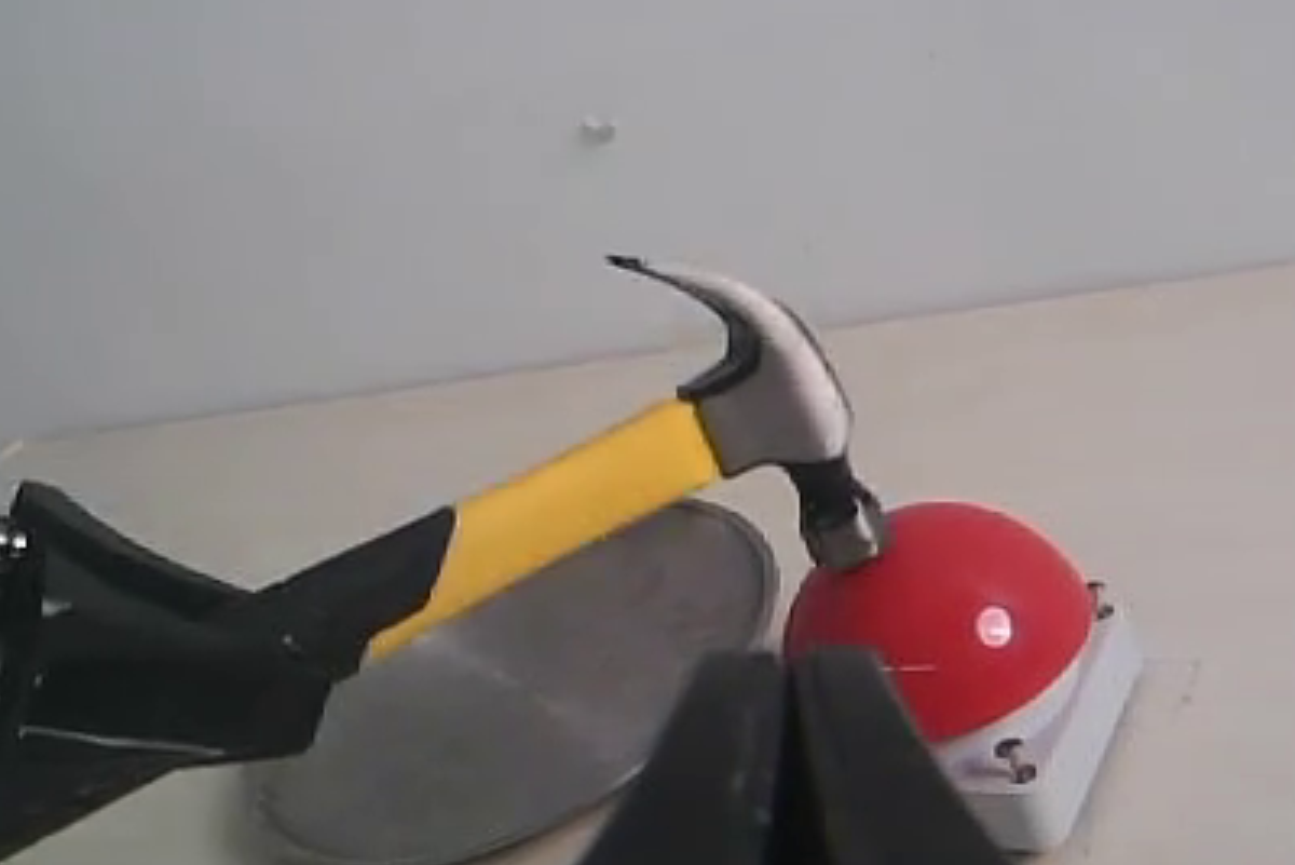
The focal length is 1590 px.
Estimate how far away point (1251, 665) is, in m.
0.467
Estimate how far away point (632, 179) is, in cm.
81.5
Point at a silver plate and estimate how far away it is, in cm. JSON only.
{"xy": [532, 694], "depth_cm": 58.3}
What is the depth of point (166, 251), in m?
0.968
